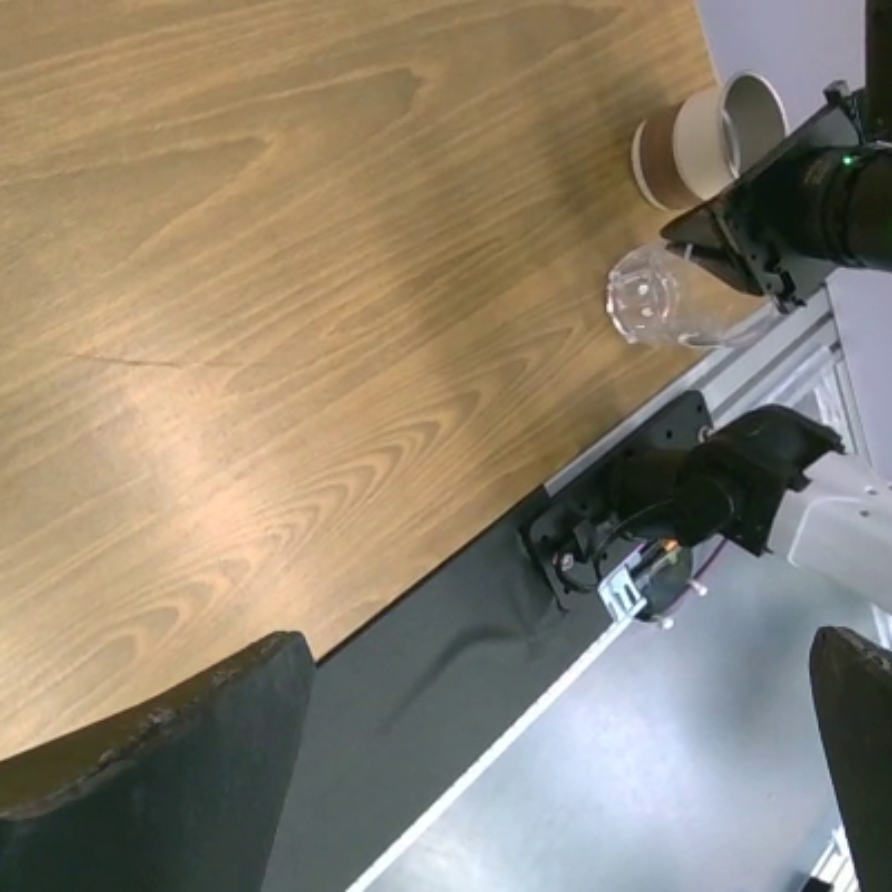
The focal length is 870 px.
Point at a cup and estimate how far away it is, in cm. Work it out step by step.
Position in the image: (701, 143)
Endpoints: (635, 179), (781, 107)
Apparent size = √((781 − 635)² + (179 − 107)²) = 163 px
Actual size ≈ 10.9 cm
Depth = focal length × actual size ÷ apparent size = 870 × 10.9 ÷ 163 = 58.2 cm
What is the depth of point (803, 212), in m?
0.44
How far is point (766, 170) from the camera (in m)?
0.45
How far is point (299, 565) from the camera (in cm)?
46.8
